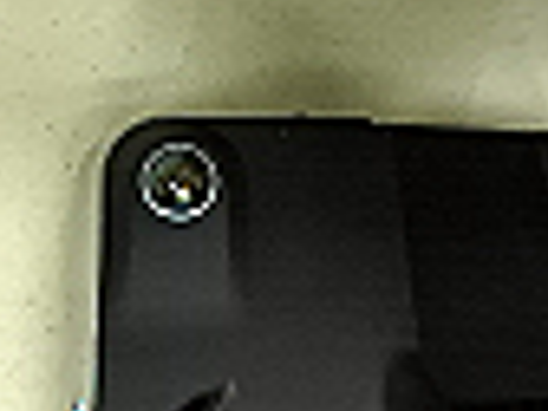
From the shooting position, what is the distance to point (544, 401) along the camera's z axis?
0.496 metres

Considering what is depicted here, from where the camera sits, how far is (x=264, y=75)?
0.807 m

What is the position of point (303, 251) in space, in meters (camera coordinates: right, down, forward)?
(0.023, 0.035, 0.461)

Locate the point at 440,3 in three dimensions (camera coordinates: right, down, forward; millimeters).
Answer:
(257, -313, 878)

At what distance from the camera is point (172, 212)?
1.442ft

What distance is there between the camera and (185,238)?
1.459 feet

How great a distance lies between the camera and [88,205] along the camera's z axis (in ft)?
2.397

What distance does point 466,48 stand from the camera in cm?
87.6

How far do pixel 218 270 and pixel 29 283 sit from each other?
36.4cm

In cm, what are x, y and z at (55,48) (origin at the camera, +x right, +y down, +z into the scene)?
(-27.5, -19.9, 76.0)

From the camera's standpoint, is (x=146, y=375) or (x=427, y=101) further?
(x=427, y=101)

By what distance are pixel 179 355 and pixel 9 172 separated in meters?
0.415

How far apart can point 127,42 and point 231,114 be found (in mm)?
164

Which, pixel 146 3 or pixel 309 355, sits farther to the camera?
pixel 146 3

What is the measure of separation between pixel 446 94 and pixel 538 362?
46.6 cm

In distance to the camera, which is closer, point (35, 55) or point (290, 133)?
point (290, 133)

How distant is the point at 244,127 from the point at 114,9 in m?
0.410

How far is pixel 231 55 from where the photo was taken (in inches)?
31.54

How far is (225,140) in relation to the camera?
18.46 inches

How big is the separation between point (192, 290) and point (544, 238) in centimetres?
33.2

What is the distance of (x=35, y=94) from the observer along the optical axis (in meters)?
0.749
